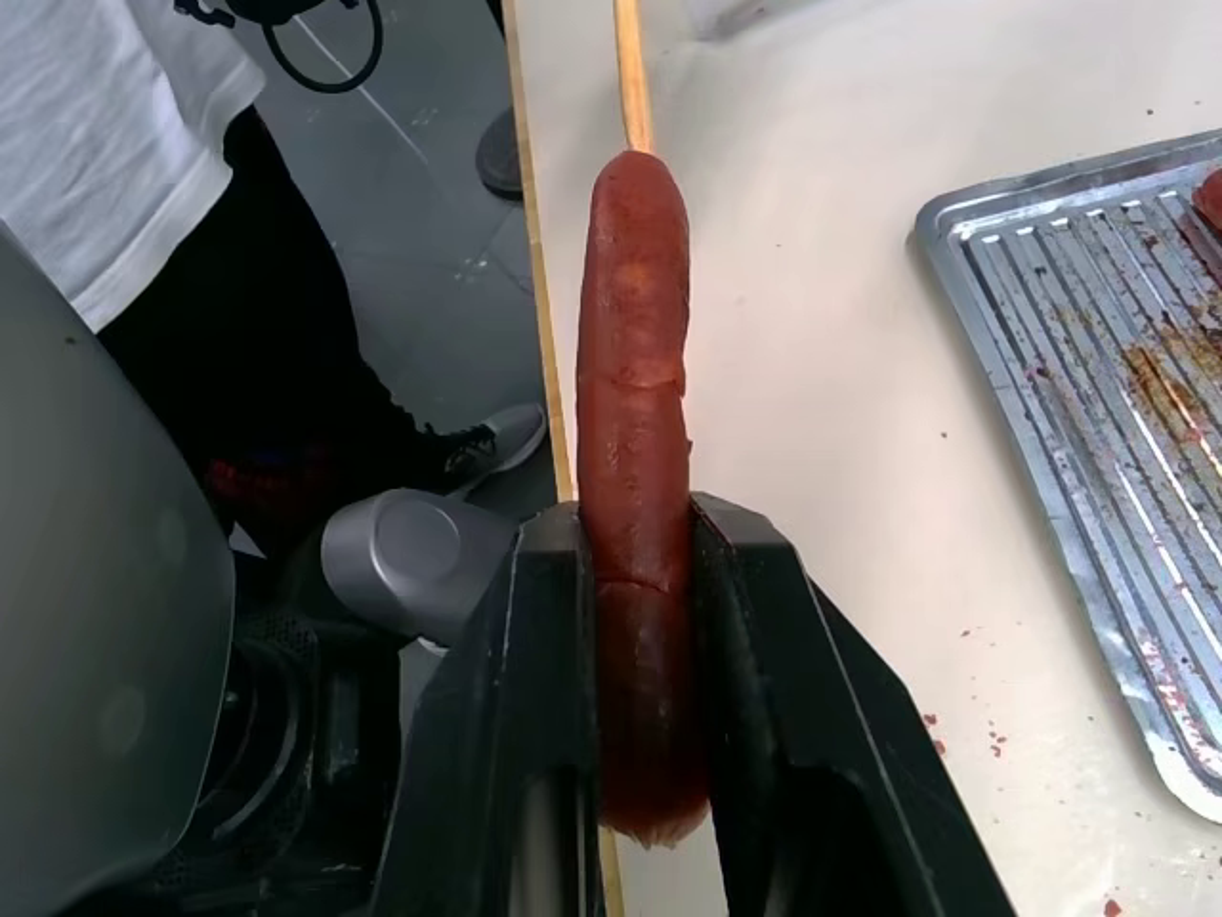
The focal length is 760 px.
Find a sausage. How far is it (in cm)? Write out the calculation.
Position in the image: (634, 444)
Endpoints: (626, 153), (648, 845)
Apparent size = sqrt((648 - 626)^2 + (845 - 153)^2) = 692 px
Physical size: about 8.8 cm
Distance from the camera = focal length * physical size / apparent size = 760 * 8.8 / 692 = 9.7 cm
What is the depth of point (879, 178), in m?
0.329
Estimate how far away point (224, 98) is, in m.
0.528
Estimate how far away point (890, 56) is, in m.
0.369
